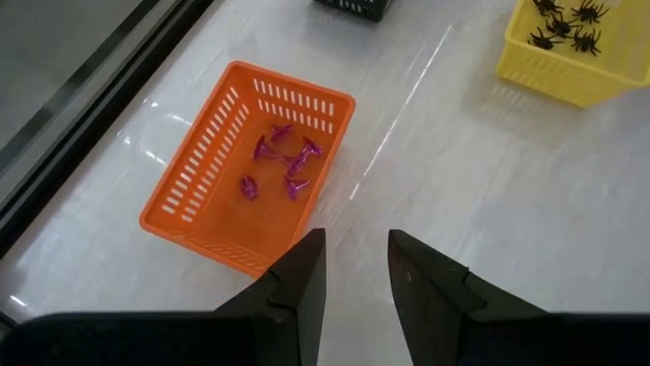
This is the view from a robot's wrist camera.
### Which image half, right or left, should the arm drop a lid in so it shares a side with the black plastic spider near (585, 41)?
right

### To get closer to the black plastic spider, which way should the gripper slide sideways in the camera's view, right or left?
right

